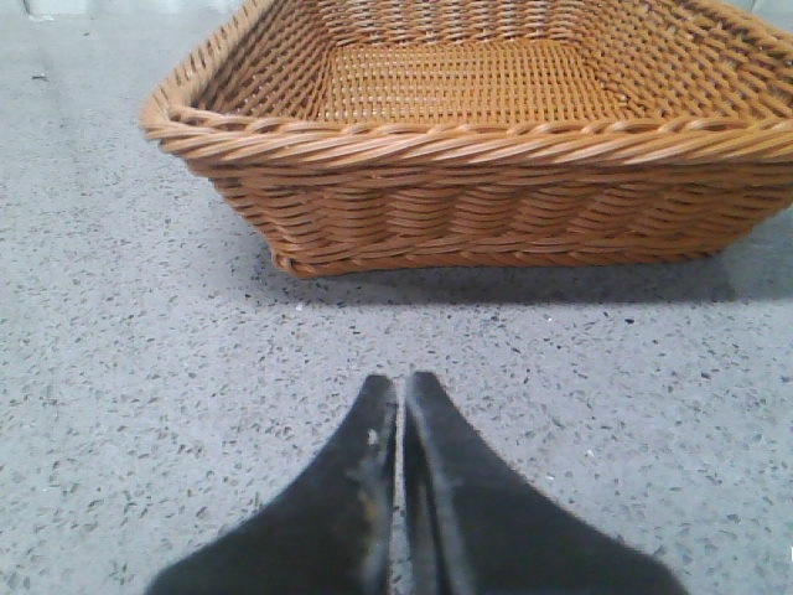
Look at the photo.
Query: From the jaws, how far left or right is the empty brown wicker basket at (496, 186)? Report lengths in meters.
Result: right 0.032 meters
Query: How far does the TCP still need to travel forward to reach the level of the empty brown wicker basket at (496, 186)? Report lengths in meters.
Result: around 0.087 meters
